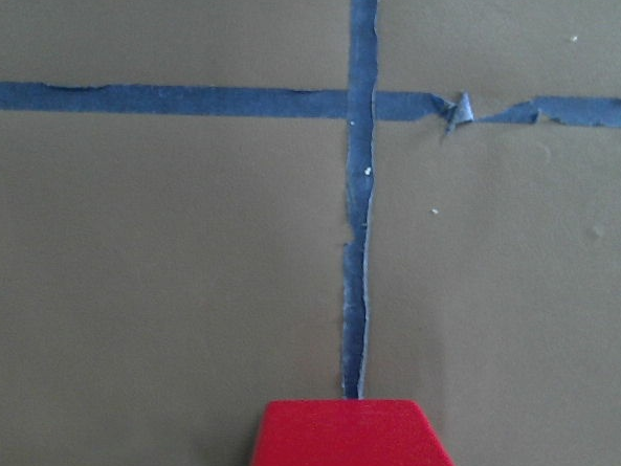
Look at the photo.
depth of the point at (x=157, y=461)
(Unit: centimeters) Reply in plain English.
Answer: Seen from the camera, the point at (x=157, y=461) lies at a depth of 16.7 centimeters.
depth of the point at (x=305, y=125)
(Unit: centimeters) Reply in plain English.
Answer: Seen from the camera, the point at (x=305, y=125) lies at a depth of 17.0 centimeters.
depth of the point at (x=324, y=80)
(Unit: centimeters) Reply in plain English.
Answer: Seen from the camera, the point at (x=324, y=80) lies at a depth of 17.0 centimeters.
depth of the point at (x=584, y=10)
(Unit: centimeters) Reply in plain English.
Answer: Seen from the camera, the point at (x=584, y=10) lies at a depth of 17.0 centimeters.
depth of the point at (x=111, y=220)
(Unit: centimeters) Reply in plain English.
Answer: Seen from the camera, the point at (x=111, y=220) lies at a depth of 17.0 centimeters.
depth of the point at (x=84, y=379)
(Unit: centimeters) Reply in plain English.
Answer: Seen from the camera, the point at (x=84, y=379) lies at a depth of 16.8 centimeters.
